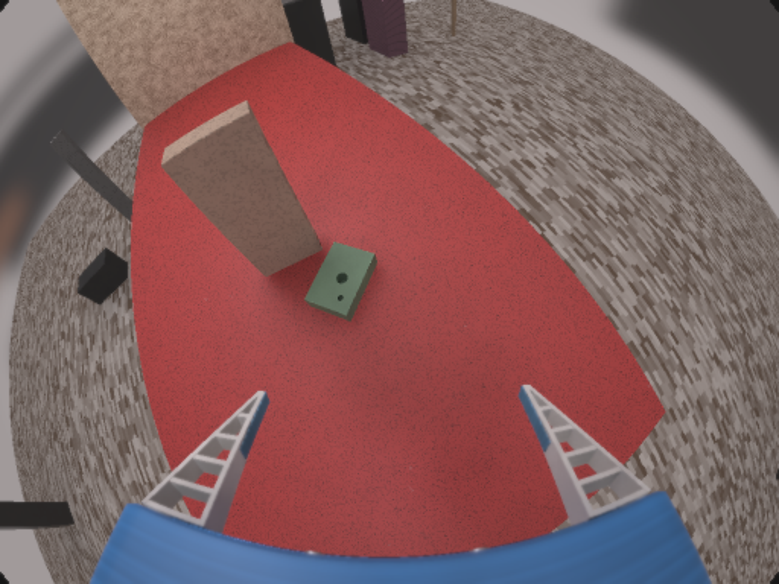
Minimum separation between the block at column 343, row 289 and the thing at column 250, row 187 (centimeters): 1.9
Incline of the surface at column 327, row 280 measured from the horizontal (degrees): 1
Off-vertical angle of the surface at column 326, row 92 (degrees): 90
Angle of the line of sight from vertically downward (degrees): 23
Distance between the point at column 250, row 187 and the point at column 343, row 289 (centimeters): 13.5
